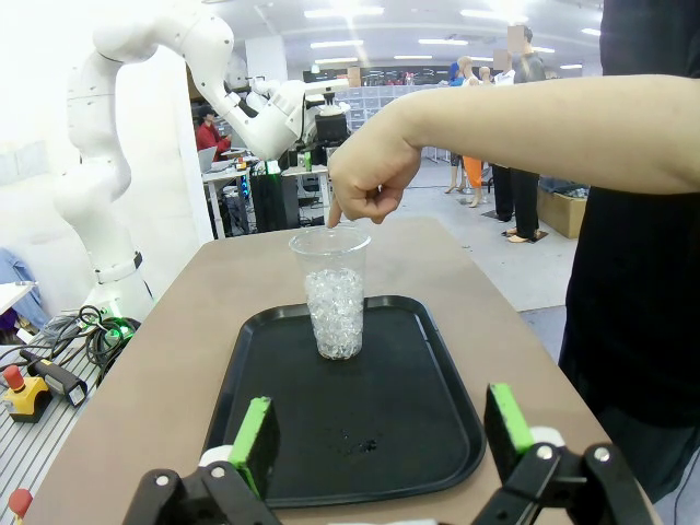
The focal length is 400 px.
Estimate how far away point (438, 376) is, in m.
0.410
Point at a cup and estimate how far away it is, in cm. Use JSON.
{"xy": [336, 291], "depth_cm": 42.7}
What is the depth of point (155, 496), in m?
0.080
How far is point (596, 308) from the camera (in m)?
0.454
